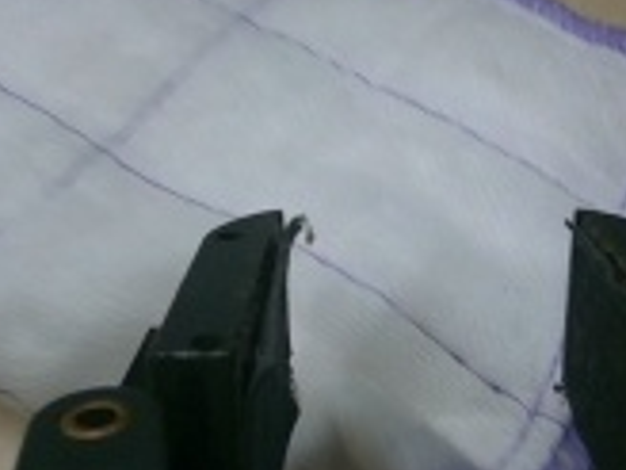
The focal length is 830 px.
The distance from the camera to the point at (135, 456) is 6.3 centimetres.
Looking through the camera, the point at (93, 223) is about 15.0 centimetres away.
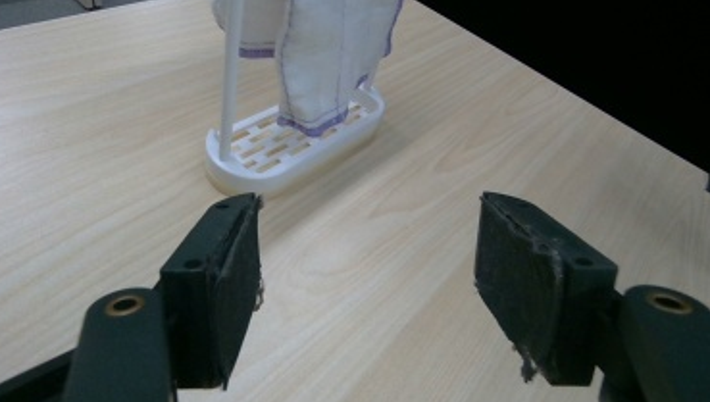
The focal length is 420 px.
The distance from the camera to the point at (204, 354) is 7.0 centimetres.
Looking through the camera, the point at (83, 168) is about 27.1 centimetres away.
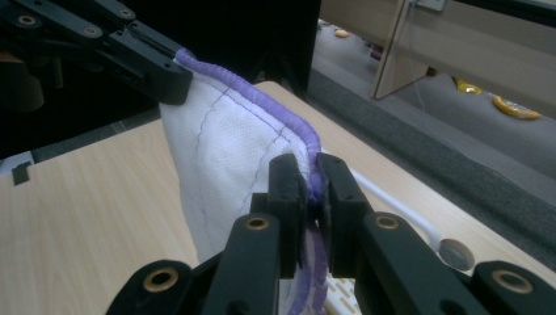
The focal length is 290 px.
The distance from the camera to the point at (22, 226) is 41.1 centimetres.
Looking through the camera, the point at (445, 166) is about 139.2 centimetres away.
